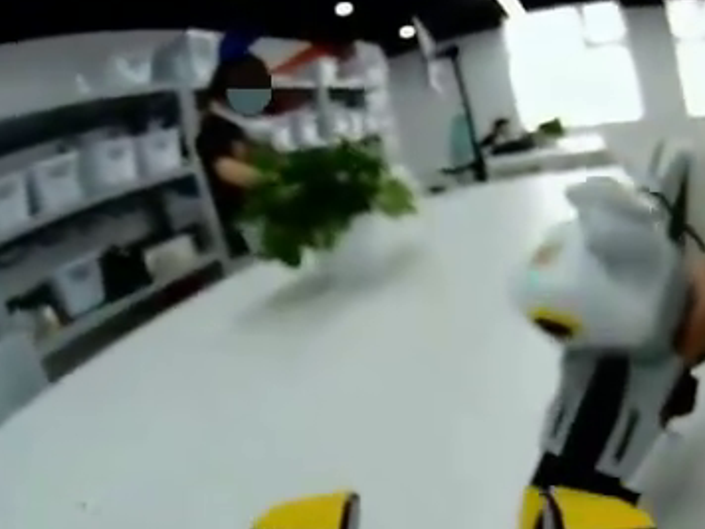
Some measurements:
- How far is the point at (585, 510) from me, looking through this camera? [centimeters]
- The camera is 7.5cm from the point at (585, 510).
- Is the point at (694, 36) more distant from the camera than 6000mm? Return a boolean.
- false
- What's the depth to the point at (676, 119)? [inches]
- The camera is 138.3in from the point at (676, 119).
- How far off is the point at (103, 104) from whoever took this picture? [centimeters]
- About 192.8cm from the camera.
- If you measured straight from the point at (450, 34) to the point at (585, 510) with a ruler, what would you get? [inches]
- approx 221.5in
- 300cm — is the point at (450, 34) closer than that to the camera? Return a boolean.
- false
